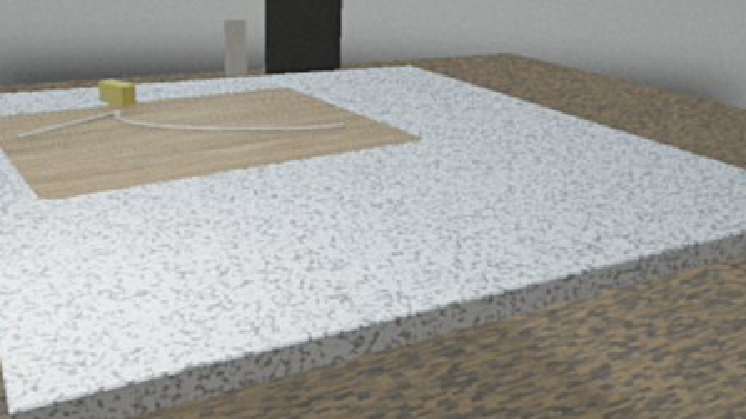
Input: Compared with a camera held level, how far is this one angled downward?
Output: approximately 21°
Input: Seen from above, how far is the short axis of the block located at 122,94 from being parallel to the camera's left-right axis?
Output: approximately 56°
